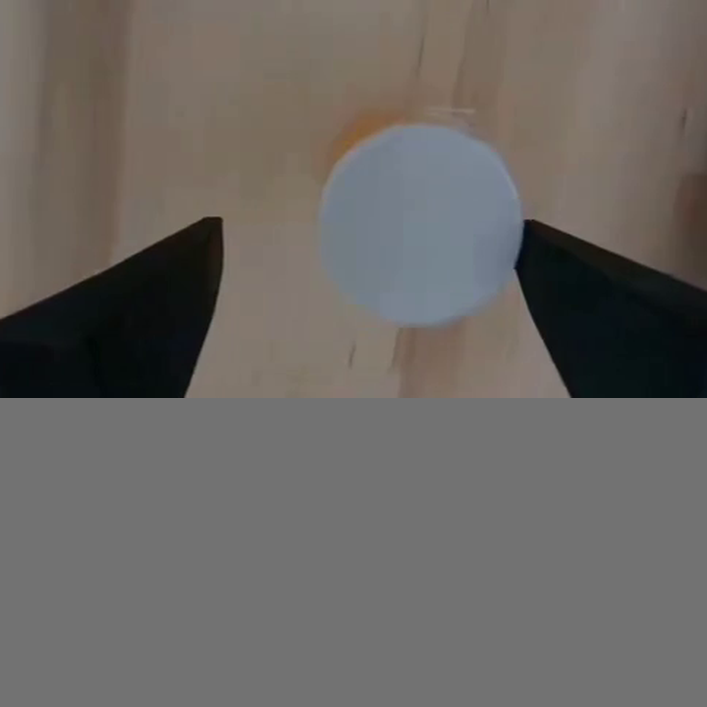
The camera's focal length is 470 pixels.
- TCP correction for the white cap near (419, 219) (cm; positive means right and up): (+1, +1)
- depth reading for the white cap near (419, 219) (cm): 10
